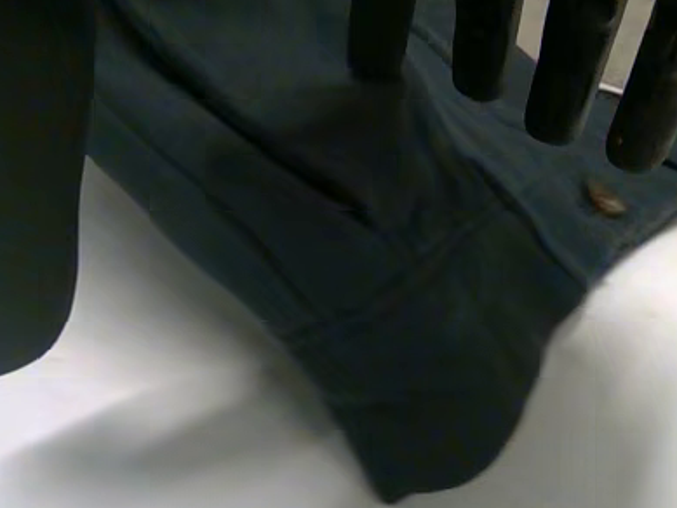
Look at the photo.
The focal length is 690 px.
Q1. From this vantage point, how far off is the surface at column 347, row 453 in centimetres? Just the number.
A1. 14.2

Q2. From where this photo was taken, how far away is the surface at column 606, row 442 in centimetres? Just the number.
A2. 15.6

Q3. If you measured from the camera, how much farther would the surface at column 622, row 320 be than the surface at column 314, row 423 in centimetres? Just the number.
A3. 5.9

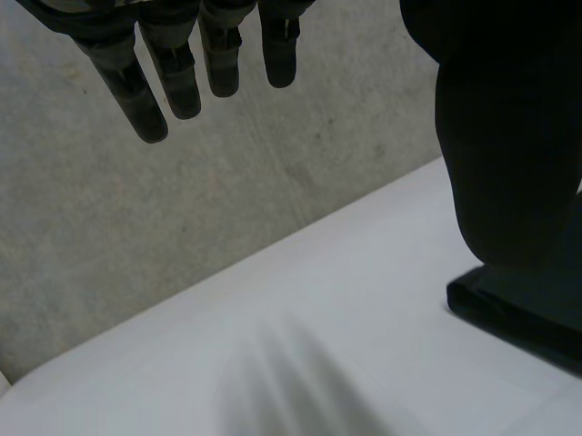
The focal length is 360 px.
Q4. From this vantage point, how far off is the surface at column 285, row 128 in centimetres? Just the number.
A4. 68.1

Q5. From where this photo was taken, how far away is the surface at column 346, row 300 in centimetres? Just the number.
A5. 36.4

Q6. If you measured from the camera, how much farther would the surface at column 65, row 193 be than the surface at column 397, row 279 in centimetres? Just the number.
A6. 22.5

